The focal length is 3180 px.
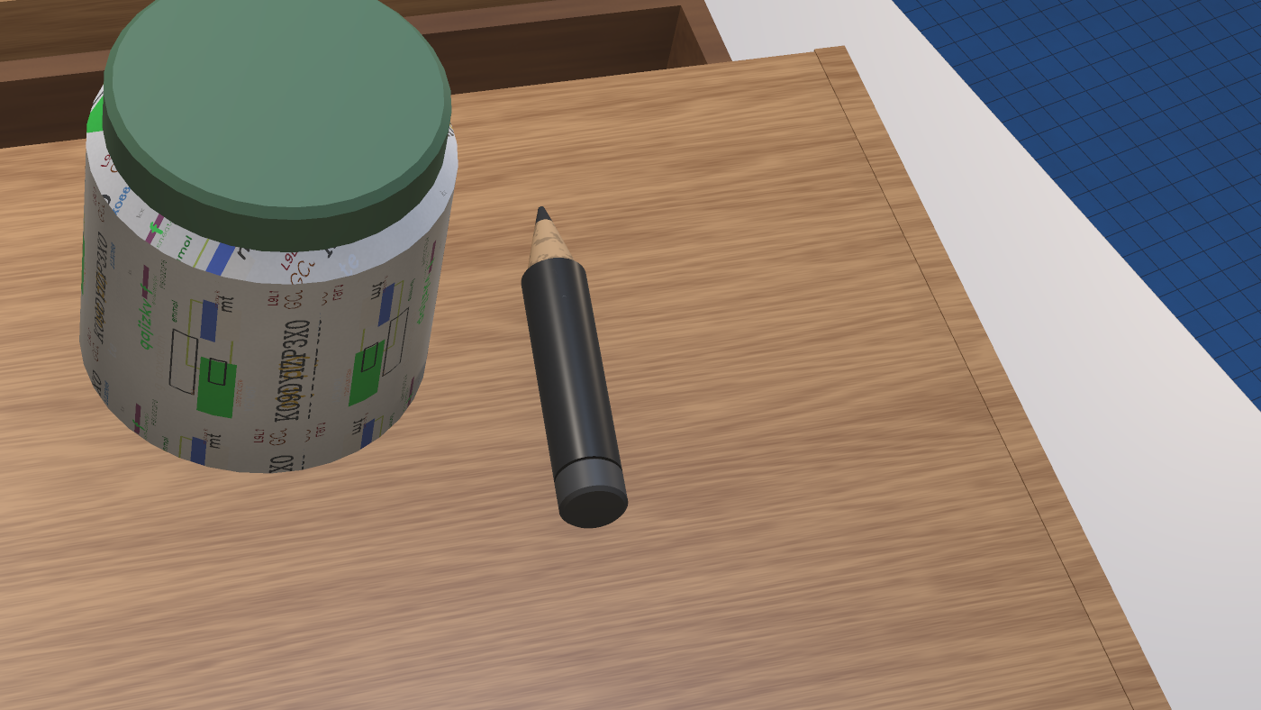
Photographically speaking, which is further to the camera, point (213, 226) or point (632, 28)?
point (632, 28)

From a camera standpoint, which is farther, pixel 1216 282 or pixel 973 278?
pixel 1216 282

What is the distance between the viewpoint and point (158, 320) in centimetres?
74.5

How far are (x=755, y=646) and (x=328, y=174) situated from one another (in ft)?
0.52

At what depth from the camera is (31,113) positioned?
0.92 m

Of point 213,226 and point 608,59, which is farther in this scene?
point 608,59

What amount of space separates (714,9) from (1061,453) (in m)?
0.30

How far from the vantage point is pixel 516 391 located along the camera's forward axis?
0.82 m

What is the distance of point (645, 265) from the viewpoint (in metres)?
0.85

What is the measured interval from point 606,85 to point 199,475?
0.18m

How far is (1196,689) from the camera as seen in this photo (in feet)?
4.41

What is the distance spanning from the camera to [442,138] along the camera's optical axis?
2.424ft

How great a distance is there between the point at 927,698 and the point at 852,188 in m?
0.17

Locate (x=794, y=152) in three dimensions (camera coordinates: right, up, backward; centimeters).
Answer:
(4.6, 5.6, -88.9)

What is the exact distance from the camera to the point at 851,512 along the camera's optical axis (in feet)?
2.65

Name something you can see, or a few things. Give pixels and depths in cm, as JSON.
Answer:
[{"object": "jar", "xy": [265, 227], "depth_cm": 71.7}]

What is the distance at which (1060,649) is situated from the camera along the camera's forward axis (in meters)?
0.79

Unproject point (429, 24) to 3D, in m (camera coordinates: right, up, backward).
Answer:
(-0.060, 0.099, -0.952)
